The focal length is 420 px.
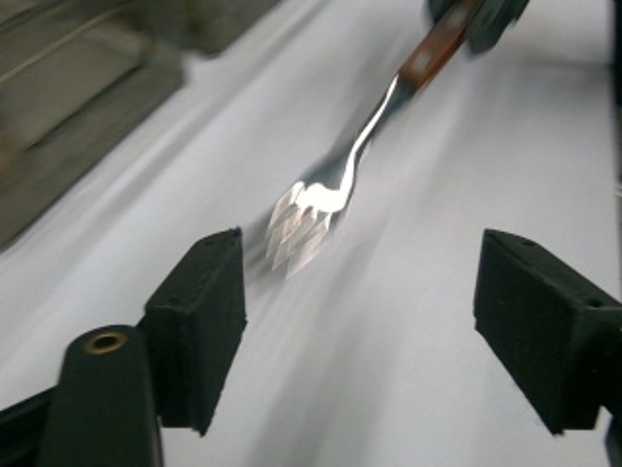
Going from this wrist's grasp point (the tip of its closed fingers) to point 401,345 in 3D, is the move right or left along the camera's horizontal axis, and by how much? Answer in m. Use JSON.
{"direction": "right", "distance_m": 0.024}

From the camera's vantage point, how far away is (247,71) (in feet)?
0.886

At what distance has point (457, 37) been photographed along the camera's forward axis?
0.178 meters

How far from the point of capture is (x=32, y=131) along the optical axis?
0.553ft

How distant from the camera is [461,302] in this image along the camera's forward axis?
0.187 meters

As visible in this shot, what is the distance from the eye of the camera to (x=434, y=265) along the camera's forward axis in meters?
0.197

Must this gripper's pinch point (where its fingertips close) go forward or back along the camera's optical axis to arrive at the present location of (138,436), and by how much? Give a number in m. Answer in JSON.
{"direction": "back", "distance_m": 0.062}

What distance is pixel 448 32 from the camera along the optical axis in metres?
0.178

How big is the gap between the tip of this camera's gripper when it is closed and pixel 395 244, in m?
0.094

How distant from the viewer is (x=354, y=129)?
9.77 inches

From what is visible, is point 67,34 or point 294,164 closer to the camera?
point 67,34

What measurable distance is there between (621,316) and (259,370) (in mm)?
125

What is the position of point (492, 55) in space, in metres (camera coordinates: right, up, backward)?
(0.139, 0.136, -0.315)

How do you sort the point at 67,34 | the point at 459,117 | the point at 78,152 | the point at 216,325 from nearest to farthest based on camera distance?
1. the point at 216,325
2. the point at 67,34
3. the point at 78,152
4. the point at 459,117

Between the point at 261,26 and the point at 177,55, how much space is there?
0.091 meters

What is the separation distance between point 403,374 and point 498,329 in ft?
0.280

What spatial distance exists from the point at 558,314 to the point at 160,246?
161 mm

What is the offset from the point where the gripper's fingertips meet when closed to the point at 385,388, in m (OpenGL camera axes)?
(0.015, -0.053, -0.050)

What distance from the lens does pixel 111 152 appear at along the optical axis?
0.712 ft

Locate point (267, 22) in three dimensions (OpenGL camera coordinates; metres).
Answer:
(-0.032, 0.154, -0.307)

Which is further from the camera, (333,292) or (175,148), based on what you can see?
(175,148)

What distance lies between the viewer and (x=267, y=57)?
281 mm

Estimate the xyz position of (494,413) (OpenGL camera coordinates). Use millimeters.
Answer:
(71, -70, -160)

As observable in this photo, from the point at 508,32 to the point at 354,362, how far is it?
0.313m

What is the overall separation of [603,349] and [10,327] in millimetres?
188

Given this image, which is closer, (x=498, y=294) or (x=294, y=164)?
(x=498, y=294)

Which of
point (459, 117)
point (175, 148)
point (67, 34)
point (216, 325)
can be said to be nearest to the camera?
point (216, 325)
